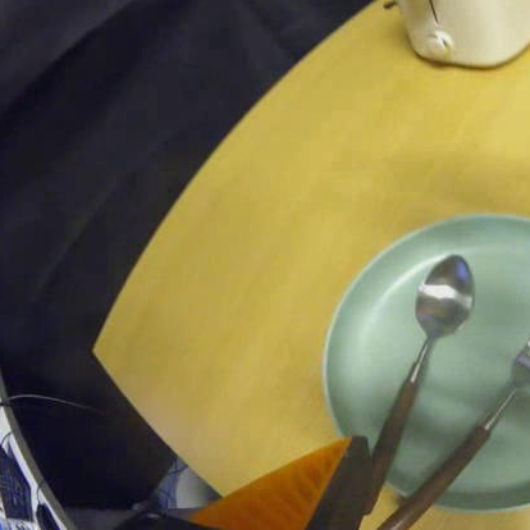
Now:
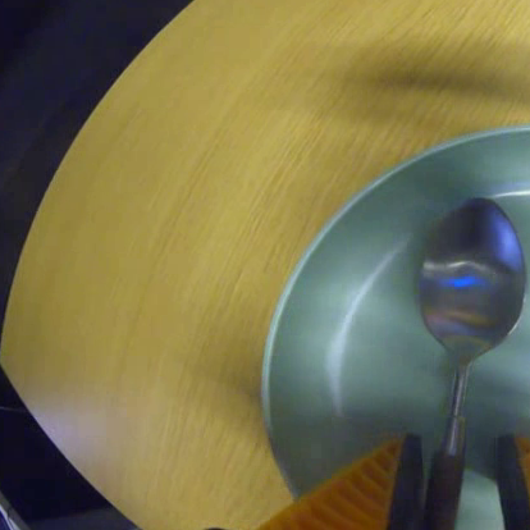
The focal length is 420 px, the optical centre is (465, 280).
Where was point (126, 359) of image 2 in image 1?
[216, 352]
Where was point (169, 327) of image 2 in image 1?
[254, 331]
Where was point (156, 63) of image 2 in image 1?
[238, 148]
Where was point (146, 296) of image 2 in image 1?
[238, 312]
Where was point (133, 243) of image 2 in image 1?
[230, 278]
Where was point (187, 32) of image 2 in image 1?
[261, 126]
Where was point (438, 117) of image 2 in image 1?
[431, 208]
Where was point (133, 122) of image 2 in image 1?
[225, 193]
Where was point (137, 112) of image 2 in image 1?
[227, 186]
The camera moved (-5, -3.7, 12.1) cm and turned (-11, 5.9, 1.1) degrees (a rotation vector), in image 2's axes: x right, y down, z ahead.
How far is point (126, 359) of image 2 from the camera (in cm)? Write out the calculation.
Same point in image 1: (216, 352)
Lens distortion: too large to triangulate
Estimated depth ≈ 18.8 cm
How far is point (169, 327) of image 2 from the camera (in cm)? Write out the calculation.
Same point in image 1: (254, 331)
Lens distortion: too large to triangulate
Estimated depth ≈ 18.7 cm
